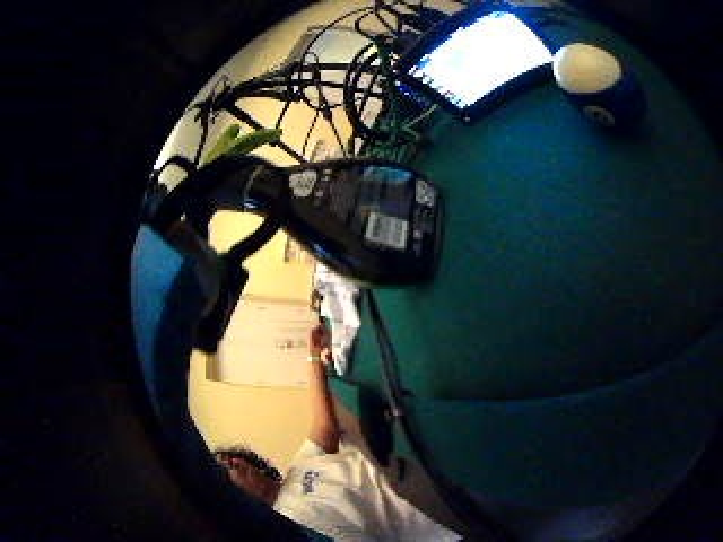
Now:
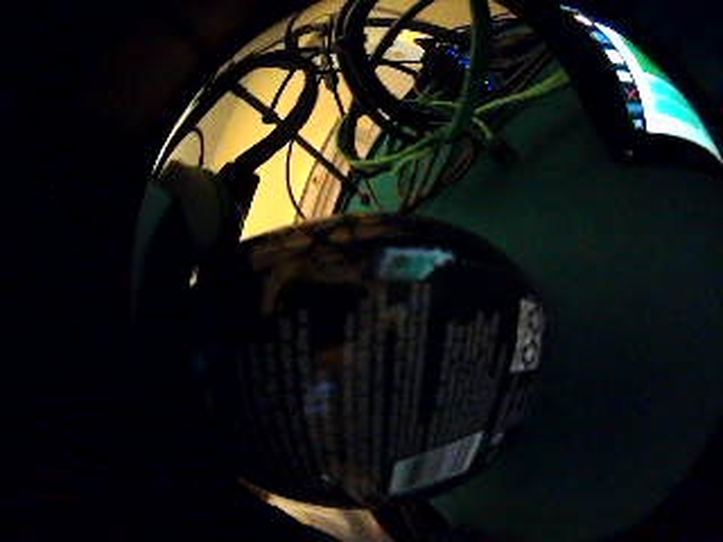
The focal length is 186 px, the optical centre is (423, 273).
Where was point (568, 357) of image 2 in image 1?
[454, 210]
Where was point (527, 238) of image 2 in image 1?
[434, 176]
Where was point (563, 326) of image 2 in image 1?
[449, 199]
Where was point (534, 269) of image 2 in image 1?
[437, 186]
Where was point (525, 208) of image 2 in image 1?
[434, 165]
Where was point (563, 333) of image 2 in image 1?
[450, 202]
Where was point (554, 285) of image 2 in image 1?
[444, 187]
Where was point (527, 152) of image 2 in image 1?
[438, 140]
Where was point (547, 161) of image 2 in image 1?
[445, 140]
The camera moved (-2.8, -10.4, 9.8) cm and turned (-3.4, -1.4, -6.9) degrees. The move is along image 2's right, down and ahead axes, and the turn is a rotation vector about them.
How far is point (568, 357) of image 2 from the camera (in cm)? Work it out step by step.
In image 1: (454, 210)
Lens distortion: too large to triangulate
Depth ≈ 6.3 cm
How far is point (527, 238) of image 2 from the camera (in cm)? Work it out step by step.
In image 1: (434, 176)
Lens distortion: too large to triangulate
Depth ≈ 9.6 cm
